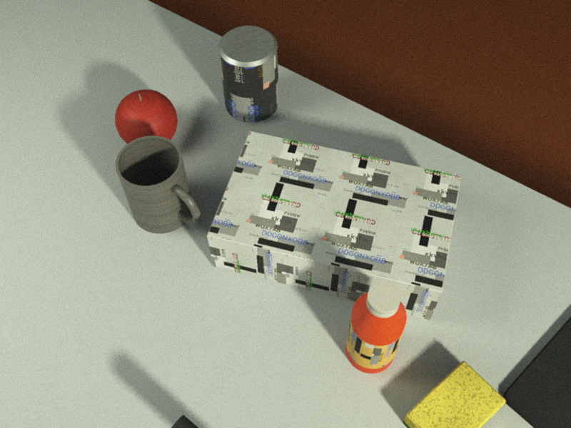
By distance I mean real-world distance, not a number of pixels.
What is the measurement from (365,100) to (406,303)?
4.664ft

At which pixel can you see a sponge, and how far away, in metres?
(457, 402), 0.640 metres

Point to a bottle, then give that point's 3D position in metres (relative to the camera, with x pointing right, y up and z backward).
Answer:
[375, 328], at (0.084, -0.107, -0.605)

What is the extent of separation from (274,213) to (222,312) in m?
0.125

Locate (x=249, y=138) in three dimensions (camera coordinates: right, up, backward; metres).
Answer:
(-0.043, 0.090, -0.774)

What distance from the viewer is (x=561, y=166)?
74.59 inches

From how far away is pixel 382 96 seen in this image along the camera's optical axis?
205.3 centimetres

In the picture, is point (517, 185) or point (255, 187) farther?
point (517, 185)

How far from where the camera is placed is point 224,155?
0.849m

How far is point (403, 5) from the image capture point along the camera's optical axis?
229.3 centimetres

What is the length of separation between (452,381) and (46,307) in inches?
17.71

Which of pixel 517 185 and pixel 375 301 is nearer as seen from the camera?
pixel 375 301

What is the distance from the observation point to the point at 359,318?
61.4 centimetres

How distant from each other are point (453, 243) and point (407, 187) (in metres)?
0.099

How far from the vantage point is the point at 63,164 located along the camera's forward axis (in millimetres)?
844

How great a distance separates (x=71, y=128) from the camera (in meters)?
0.878

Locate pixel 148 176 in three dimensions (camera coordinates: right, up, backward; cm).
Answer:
(-16.8, 4.6, -80.0)

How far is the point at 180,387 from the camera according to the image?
0.680 meters
